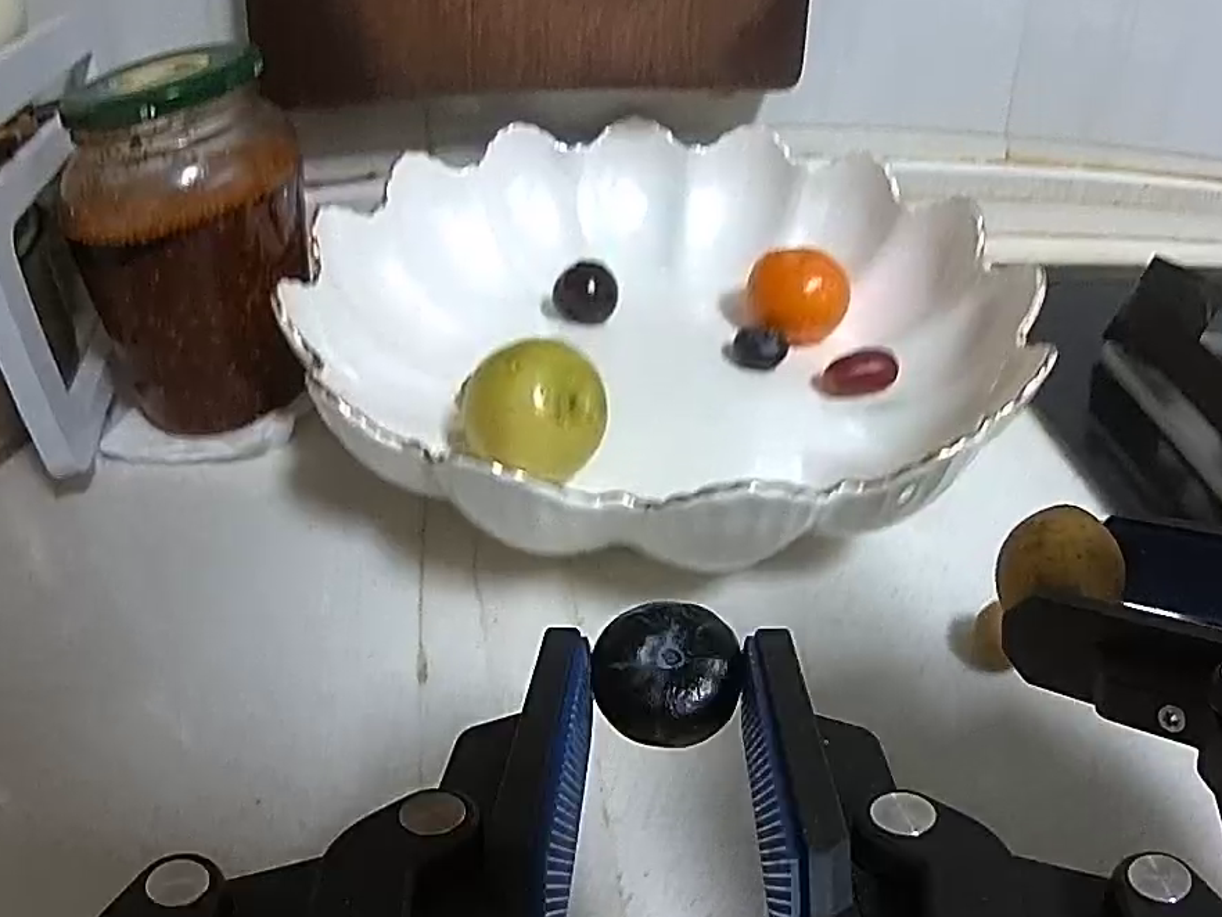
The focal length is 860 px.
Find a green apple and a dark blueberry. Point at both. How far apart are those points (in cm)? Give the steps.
Green apple: at (534, 401), depth ≈ 26.9 cm
Dark blueberry: at (669, 678), depth ≈ 11.7 cm
Offset in the image plane ≈ 6.2 cm
Depth offset = 26.9 − 11.7 = 15.2 cm
Distance = √(offset in the image plane² + depth offset²) = √(6.2² + 15.2²) = 16.4 cm
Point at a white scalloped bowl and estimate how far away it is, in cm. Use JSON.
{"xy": [926, 273], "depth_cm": 36.3}
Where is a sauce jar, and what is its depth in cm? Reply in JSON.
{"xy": [184, 245], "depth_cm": 26.1}
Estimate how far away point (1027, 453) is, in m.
0.33
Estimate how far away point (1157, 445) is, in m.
0.33
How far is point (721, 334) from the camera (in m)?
0.37
